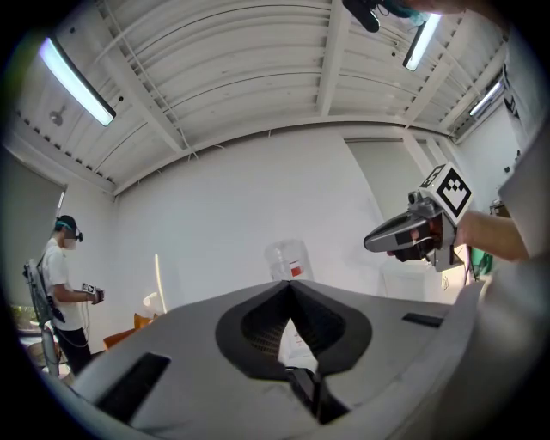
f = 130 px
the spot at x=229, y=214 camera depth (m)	1.2
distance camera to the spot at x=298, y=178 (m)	1.3
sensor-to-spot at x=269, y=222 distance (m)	1.2
